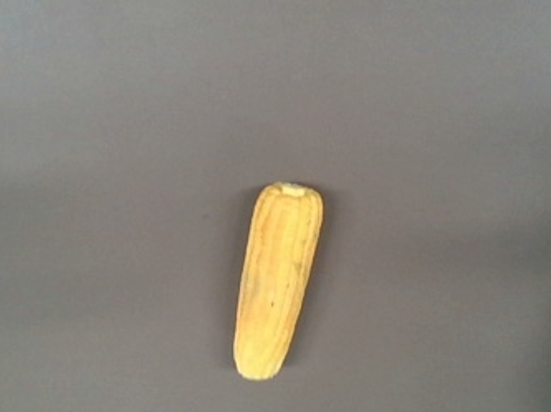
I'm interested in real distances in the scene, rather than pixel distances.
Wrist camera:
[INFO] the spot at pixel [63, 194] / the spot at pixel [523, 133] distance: 14 inches
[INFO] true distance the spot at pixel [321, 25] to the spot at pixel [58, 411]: 16 inches
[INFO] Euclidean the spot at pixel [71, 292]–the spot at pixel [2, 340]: 3 inches
